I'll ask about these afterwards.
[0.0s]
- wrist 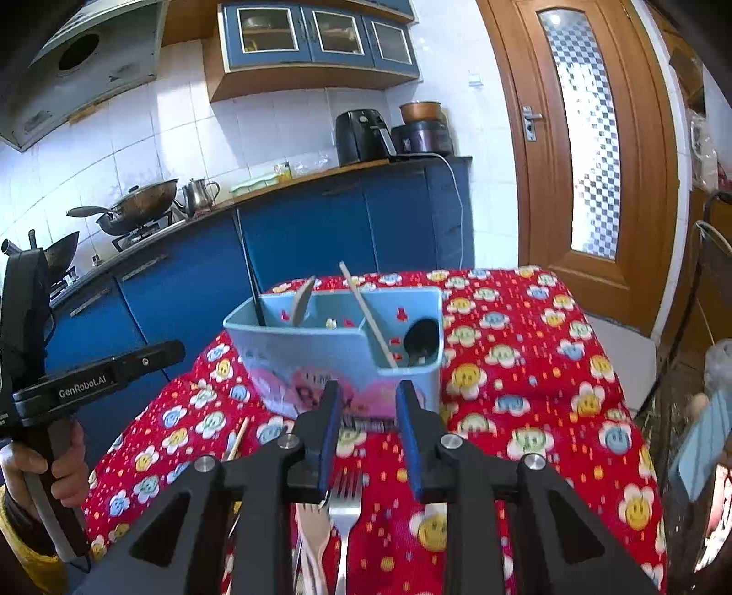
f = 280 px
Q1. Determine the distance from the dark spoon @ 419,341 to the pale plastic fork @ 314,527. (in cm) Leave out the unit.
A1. 17.0

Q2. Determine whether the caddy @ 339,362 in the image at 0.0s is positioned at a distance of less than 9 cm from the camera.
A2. no

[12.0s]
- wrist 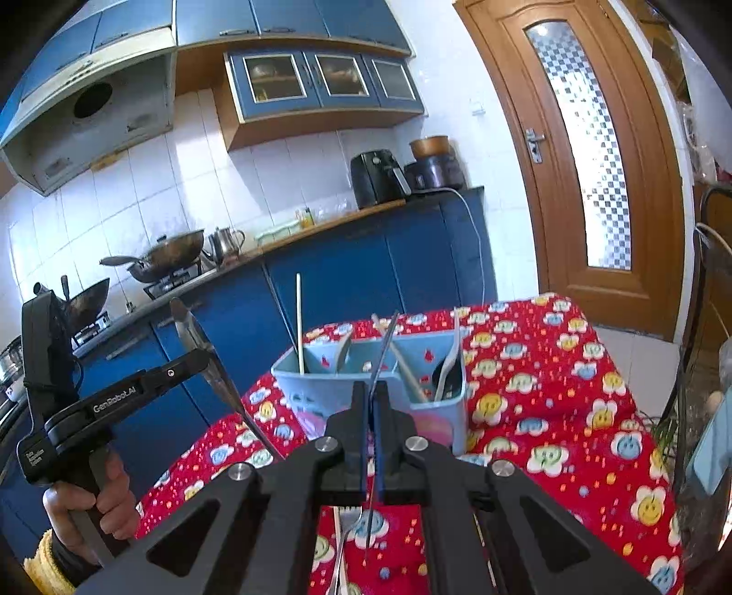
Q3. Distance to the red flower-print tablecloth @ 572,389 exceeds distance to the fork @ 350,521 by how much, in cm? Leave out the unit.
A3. 4.6

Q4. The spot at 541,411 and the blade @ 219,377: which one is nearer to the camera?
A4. blade @ 219,377

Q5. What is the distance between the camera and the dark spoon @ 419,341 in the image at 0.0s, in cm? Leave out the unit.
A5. 23.4

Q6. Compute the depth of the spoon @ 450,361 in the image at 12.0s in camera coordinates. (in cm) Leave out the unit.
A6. 23.7

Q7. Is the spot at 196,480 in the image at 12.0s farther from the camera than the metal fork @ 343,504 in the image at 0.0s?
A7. yes

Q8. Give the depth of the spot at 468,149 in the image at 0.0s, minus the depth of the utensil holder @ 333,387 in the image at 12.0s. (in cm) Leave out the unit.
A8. 100.6

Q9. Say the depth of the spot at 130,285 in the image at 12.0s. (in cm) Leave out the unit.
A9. 85.8

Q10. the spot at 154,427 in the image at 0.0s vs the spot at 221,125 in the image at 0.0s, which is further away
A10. spot at 221,125 in the image at 0.0s

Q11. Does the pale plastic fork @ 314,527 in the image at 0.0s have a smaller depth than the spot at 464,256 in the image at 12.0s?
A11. yes

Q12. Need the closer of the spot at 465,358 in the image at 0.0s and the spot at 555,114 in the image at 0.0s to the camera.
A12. spot at 465,358 in the image at 0.0s

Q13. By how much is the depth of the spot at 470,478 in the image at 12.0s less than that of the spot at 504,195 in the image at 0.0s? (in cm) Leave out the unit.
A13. 118.2

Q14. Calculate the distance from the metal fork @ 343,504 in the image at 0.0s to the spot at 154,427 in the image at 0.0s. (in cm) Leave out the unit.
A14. 27.4

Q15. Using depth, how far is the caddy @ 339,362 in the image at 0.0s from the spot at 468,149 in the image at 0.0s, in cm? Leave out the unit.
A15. 152.2

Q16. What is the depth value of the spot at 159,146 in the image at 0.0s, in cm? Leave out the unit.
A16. 76.7

